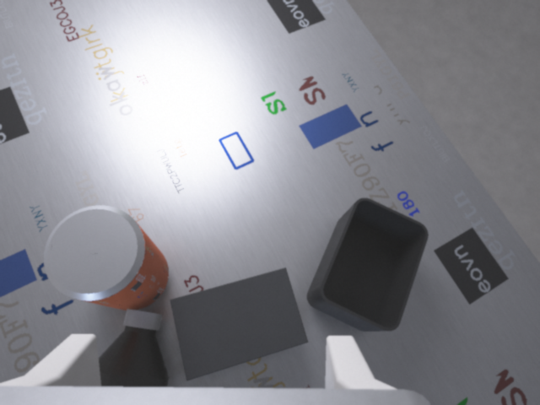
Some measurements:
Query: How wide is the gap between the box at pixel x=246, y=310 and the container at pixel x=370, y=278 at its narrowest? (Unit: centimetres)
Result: 1.8
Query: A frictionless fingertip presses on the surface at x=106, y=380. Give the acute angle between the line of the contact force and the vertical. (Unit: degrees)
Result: 17
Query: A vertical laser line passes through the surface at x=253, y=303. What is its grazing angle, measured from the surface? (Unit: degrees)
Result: 90
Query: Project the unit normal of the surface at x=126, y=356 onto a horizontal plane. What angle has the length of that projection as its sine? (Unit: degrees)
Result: 31
